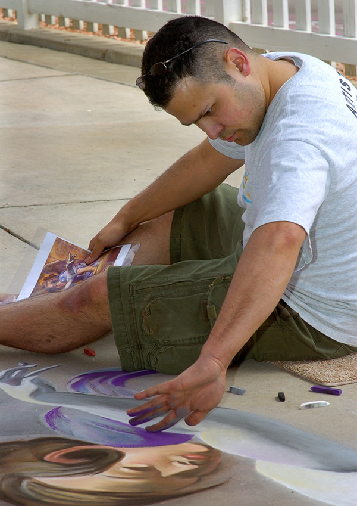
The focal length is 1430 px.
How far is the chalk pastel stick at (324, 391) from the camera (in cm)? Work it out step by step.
Endpoints: (310, 388), (341, 392)
Actual size ≈ 9.7 cm
Size in pixels = sqrt((341 - 310)^2 + (392 - 388)^2) = 31 px
Depth = focal length * actual size / size in pixels = 1430 * 9.7 / 31 = 447.5 cm
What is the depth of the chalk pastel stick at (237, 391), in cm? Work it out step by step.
Endpoints: (228, 388), (245, 393)
Actual size ≈ 5.3 cm
Size in pixels = sqrt((245 - 228)^2 + (393 - 388)^2) = 18 px
Depth = focal length * actual size / size in pixels = 1430 * 5.3 / 18 = 421.1 cm
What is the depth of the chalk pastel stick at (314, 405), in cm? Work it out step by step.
Endpoints: (299, 406), (329, 402)
Actual size ≈ 8.8 cm
Size in pixels = sqrt((329 - 299)^2 + (406 - 402)^2) = 30 px
Depth = focal length * actual size / size in pixels = 1430 * 8.8 / 30 = 419.5 cm
